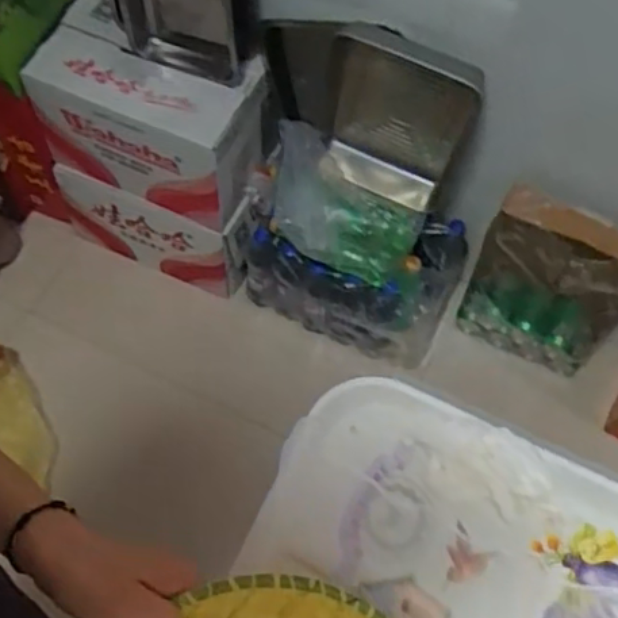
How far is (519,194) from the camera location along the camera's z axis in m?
1.226

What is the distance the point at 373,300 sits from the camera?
1.300 metres

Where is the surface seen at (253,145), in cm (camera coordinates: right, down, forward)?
(-9.7, -28.4, 131.5)

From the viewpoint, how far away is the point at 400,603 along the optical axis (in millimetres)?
523

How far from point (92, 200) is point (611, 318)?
0.962 metres

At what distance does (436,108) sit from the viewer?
4.160 feet

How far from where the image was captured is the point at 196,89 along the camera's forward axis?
1174mm

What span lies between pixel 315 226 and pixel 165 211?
0.993ft

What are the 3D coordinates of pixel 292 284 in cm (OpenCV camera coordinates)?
(-3.0, -4.5, 140.0)

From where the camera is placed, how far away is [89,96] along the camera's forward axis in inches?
45.81

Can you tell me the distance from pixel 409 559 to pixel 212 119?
2.601 feet

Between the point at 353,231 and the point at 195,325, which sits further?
the point at 195,325

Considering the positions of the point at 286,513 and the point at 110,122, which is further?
the point at 110,122

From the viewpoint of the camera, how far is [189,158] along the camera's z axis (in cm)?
118.3

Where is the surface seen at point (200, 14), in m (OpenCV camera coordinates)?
(-0.174, -0.472, 1.213)

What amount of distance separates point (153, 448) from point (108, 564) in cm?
108.6

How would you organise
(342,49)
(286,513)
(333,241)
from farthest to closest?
(333,241)
(342,49)
(286,513)

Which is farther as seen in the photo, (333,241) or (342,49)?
(333,241)

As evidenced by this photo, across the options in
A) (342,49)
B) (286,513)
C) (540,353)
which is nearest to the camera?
(286,513)

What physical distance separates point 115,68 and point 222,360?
59.0 centimetres

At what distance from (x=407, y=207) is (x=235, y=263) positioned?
0.341 meters

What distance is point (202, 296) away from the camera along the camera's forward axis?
1.522 metres

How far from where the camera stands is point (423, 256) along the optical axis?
4.470ft
